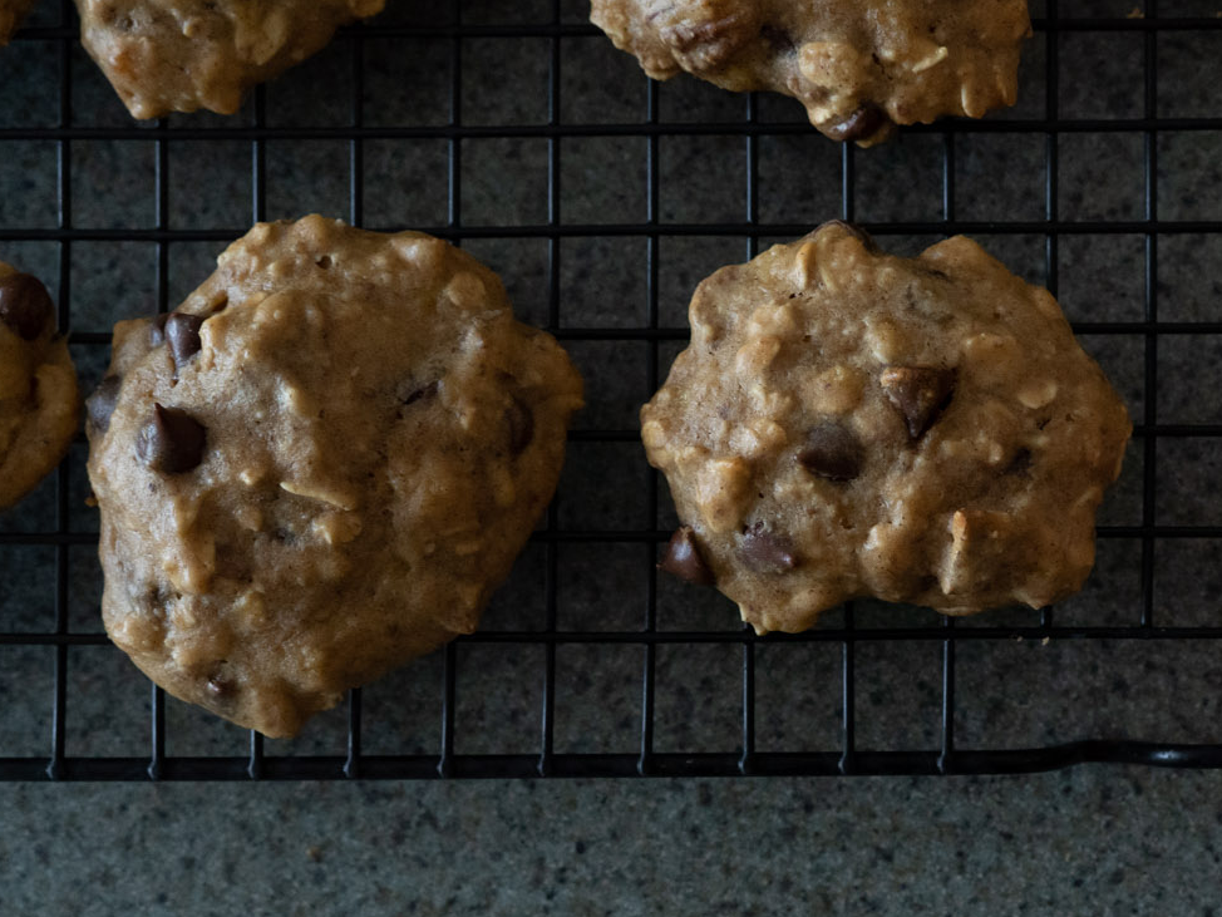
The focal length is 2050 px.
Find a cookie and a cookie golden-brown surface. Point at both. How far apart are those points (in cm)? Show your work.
Cookie: pixel (318, 467), depth ~ 25.2 cm
Cookie golden-brown surface: pixel (880, 434), depth ~ 25.1 cm
Gap in the image plane ~ 6.9 cm
Depth gap = 25.2 - 25.1 = 0.1 cm
Distance = sqrt(gap in the image plane**2 + depth gap**2) = sqrt(6.9**2 + 0.1**2) = 6.9 cm
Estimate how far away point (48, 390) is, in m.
0.27
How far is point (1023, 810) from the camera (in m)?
0.30
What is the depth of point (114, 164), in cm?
29.7
